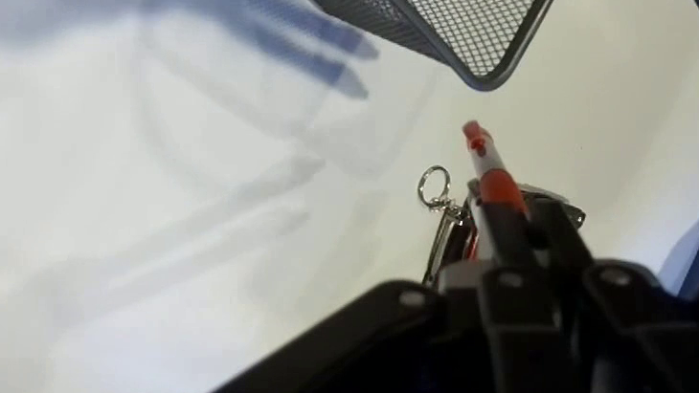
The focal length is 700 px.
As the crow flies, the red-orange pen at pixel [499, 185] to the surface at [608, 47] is 37.6 cm.
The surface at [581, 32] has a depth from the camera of 47.4 cm.
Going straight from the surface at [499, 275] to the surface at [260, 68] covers 23.2 cm.
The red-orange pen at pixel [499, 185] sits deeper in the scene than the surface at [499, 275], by 4.6 cm.
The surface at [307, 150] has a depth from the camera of 36.8 cm.
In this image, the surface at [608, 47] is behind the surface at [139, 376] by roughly 14.5 cm.
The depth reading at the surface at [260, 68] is 33.5 cm.
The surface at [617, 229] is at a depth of 60.3 cm.
